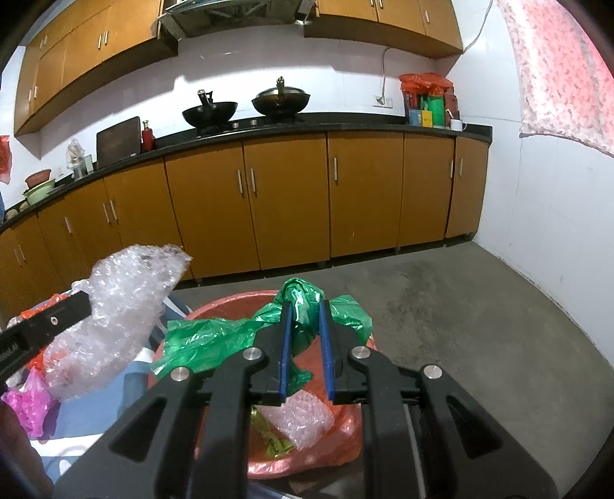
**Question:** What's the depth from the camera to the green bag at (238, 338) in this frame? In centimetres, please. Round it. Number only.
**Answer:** 11

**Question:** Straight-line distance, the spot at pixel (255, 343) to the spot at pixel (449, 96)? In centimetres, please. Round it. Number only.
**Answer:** 192

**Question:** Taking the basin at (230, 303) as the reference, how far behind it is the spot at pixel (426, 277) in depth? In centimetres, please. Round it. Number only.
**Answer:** 81

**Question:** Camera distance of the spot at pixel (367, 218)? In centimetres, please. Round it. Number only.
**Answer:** 121

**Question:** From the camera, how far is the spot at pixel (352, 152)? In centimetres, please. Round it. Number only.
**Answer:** 103

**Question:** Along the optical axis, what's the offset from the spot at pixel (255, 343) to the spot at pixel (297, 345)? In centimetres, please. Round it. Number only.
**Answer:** 3

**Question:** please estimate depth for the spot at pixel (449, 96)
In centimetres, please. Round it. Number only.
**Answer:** 120

